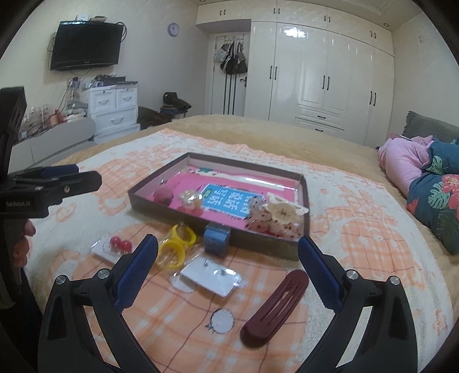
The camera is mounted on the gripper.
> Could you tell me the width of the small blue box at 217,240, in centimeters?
3.3cm.
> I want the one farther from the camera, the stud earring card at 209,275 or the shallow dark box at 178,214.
The shallow dark box.
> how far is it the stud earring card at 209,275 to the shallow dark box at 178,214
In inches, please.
4.1in.
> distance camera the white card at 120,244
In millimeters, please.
190mm.
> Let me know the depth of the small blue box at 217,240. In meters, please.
0.209m.
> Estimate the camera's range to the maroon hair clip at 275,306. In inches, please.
6.3in.
